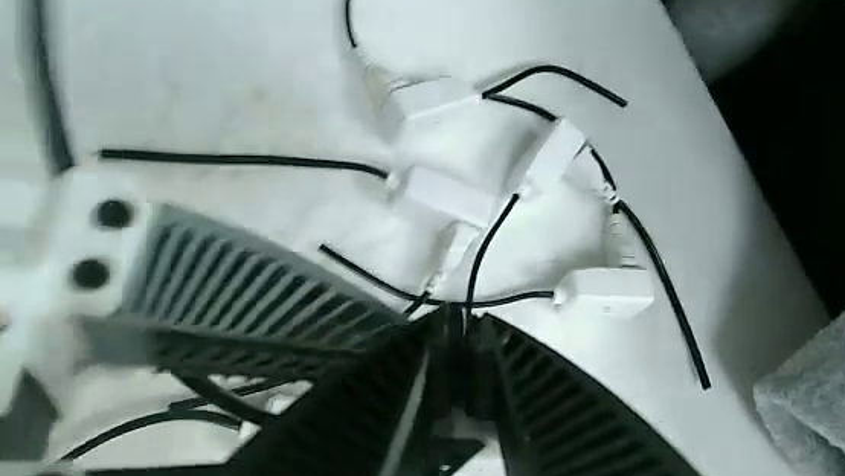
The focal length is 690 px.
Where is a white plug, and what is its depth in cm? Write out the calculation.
Position in the image: (543, 165)
Edges: (519, 192), (576, 129)
Size in the image = sqrt((576 - 519)**2 + (192 - 129)**2) = 85 px
True size ~ 4.6 cm
Distance from the camera = focal length * true size / size in the image = 690 * 4.6 / 85 = 37.3 cm
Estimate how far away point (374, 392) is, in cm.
10.6
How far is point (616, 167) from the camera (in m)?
0.41
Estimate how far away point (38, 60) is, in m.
0.29
